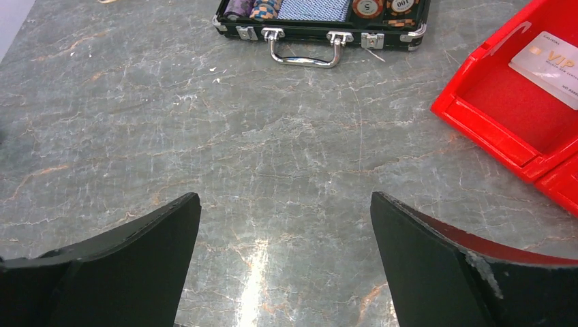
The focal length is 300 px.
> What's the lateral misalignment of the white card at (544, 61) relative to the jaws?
From here, 290 millimetres right.
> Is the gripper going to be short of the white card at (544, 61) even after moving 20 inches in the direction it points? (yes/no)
No
